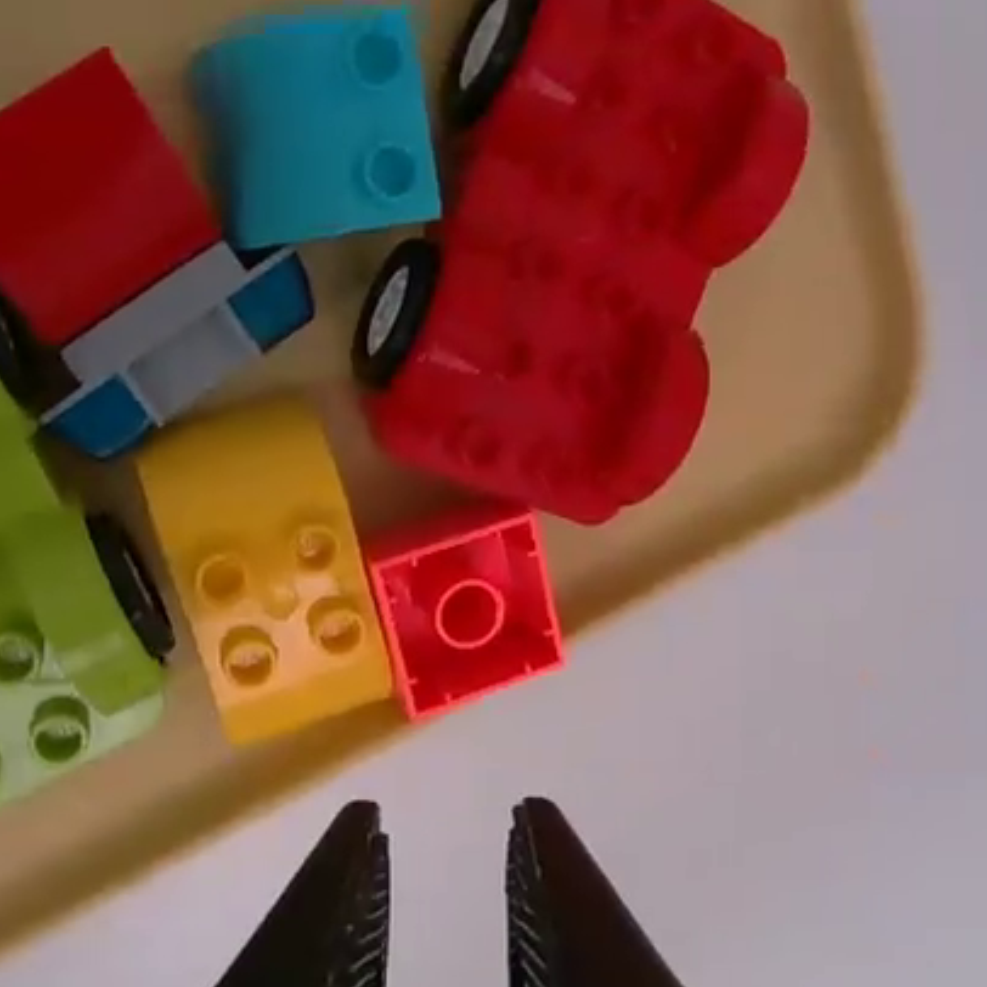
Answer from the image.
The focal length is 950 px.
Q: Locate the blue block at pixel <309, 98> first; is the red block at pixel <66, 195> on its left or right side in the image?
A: left
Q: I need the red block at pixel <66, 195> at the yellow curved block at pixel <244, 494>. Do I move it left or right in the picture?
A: right
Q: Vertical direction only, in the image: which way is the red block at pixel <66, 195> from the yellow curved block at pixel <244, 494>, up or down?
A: up
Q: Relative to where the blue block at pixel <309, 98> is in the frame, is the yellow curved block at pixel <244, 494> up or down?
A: down
